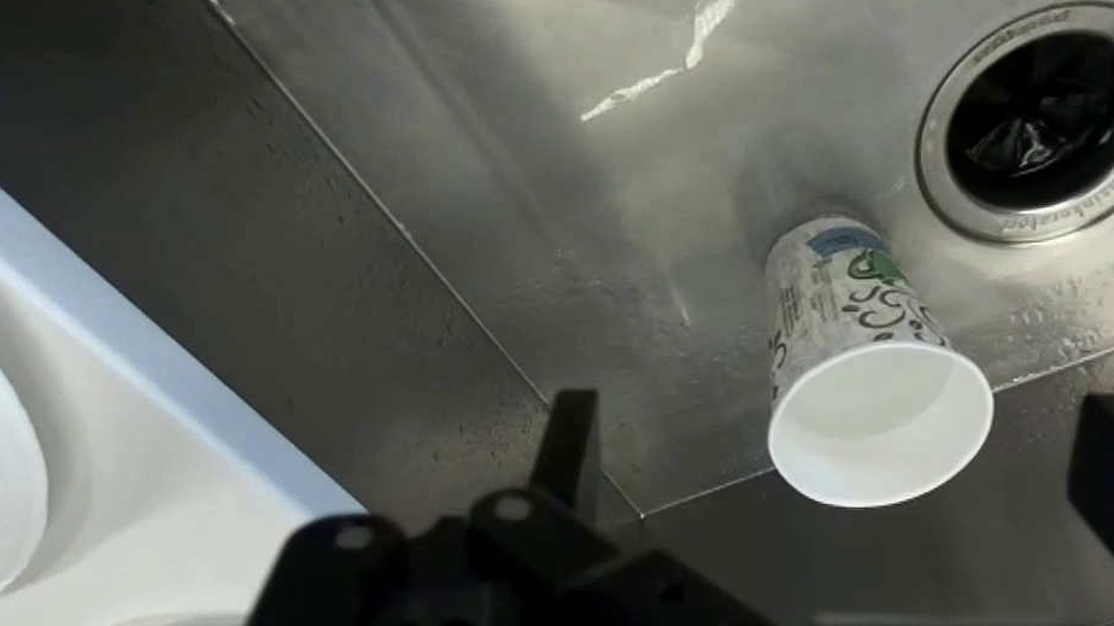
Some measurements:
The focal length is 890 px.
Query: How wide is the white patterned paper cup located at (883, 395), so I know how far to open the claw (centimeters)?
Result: Around 7.6cm across.
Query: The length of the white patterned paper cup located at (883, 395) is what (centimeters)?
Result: Roughly 12.1cm.
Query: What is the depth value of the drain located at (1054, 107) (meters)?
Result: The drain located at (1054, 107) sits about 0.393m away.
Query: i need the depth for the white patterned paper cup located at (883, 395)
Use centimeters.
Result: 35.4cm, roughly.
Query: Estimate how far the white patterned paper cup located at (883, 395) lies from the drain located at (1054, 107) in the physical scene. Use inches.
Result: I get 6.1in.
